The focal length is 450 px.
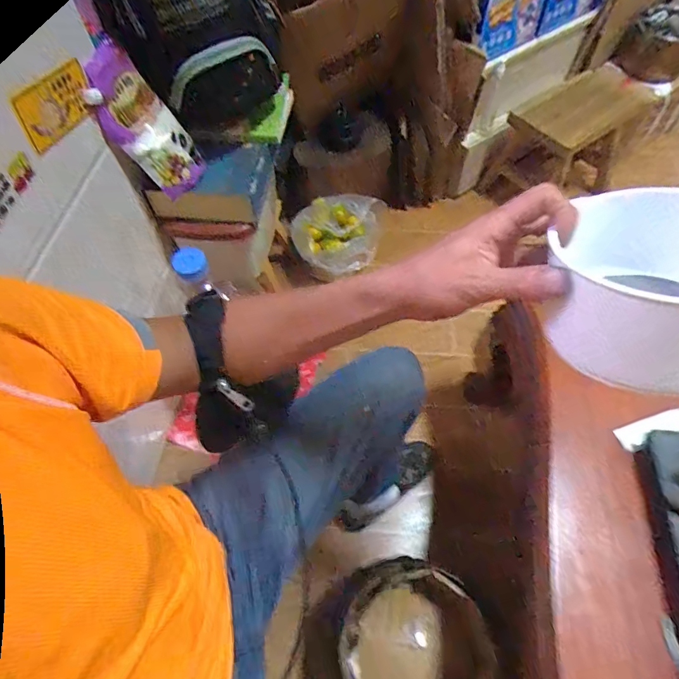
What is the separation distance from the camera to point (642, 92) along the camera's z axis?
50.87 inches

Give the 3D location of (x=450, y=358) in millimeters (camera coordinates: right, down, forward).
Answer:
(298, 50, 1211)

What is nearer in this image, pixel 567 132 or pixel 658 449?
pixel 658 449

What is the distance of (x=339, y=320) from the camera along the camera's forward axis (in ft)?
1.299

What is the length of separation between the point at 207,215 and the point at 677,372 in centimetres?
87.9

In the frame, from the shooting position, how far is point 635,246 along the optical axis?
0.306 metres

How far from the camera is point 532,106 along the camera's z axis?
49.73 inches

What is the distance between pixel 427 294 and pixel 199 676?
1.365 ft

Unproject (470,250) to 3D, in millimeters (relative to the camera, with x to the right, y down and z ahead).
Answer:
(93, -63, 321)

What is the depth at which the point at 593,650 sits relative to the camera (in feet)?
1.660

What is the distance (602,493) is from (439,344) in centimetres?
68.4

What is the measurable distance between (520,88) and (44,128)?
1334 millimetres

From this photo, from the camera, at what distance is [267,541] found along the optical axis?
628 mm

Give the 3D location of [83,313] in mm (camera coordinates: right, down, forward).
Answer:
(-191, -19, 338)

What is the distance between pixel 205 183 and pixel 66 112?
0.284 m

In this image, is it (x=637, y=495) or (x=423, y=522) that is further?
(x=423, y=522)

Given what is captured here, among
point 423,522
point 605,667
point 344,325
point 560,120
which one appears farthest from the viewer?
point 560,120

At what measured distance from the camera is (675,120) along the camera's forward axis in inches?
65.64

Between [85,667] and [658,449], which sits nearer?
[85,667]

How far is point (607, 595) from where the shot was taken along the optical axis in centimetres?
52.5

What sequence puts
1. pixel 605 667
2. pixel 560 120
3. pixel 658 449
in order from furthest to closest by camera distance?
pixel 560 120 > pixel 658 449 > pixel 605 667

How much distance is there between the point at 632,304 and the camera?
0.251 metres

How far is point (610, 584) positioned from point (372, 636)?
42.6 centimetres
